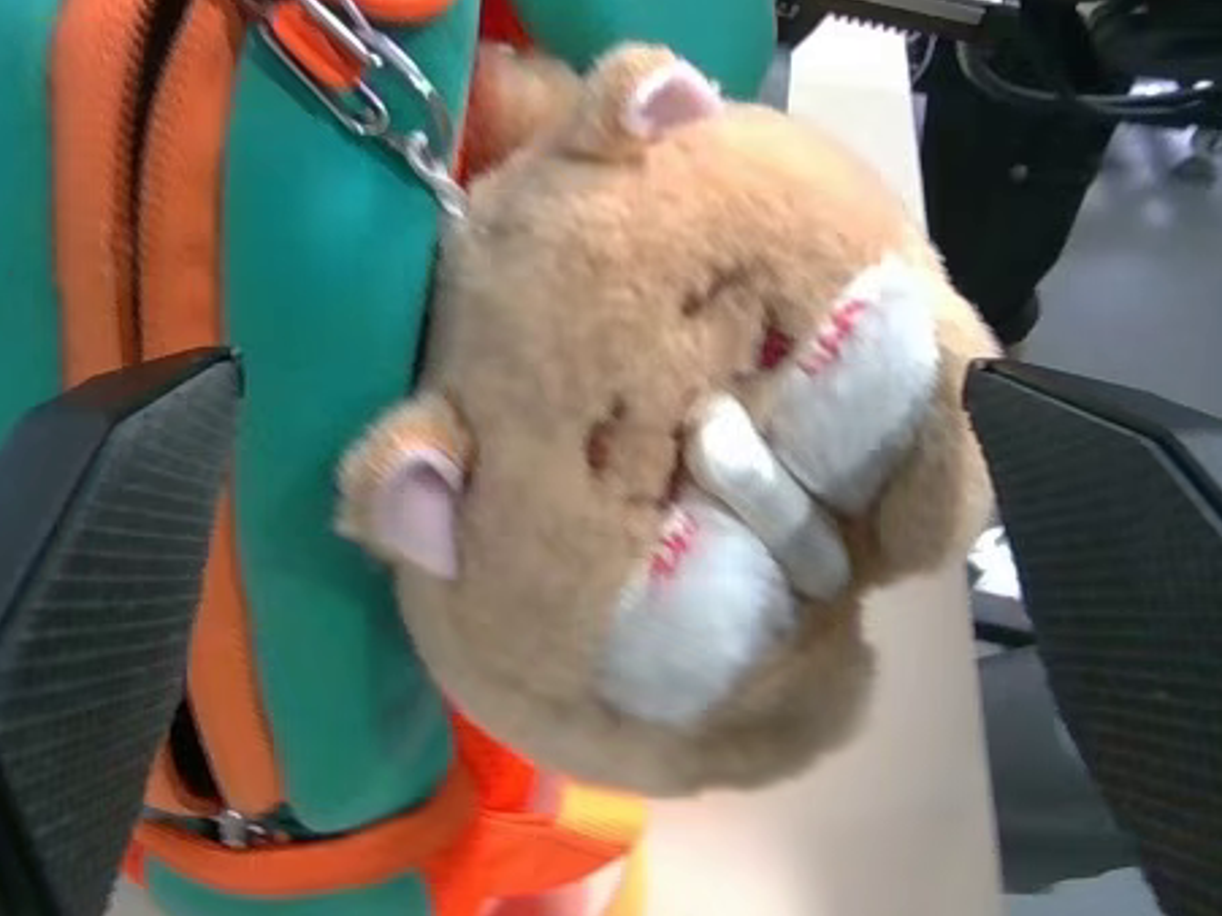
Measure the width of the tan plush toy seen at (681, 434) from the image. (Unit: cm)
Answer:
6.3 centimetres
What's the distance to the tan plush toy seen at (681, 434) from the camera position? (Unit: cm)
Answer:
11.3 centimetres
